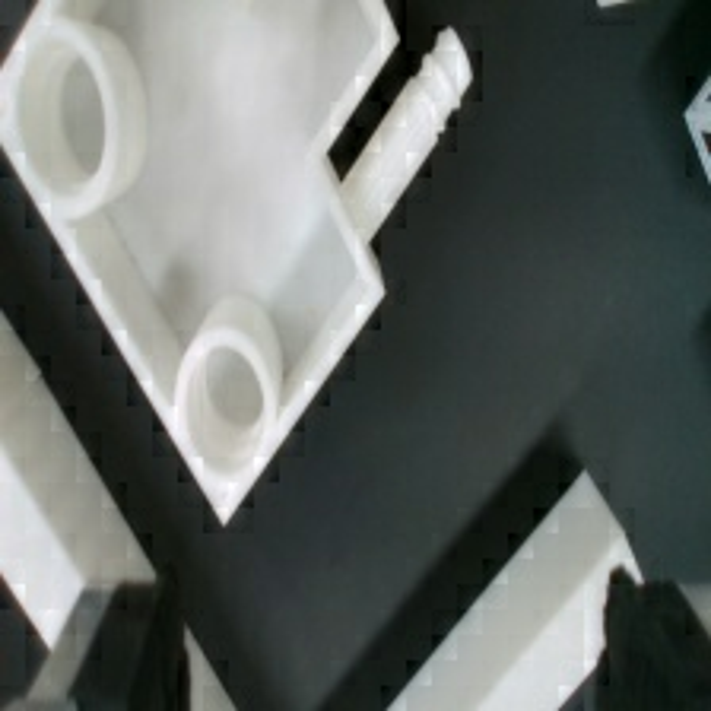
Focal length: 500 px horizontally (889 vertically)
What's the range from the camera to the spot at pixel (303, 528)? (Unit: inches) About 8.0 inches.
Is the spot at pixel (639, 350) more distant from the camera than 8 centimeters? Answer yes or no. yes
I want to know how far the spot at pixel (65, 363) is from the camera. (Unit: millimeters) I'd say 188 millimeters.
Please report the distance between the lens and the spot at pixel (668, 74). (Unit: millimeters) 181 millimeters.
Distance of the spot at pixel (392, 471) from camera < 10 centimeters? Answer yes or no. no
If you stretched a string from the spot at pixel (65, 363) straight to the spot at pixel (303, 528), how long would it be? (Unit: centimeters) I get 9.6 centimeters.
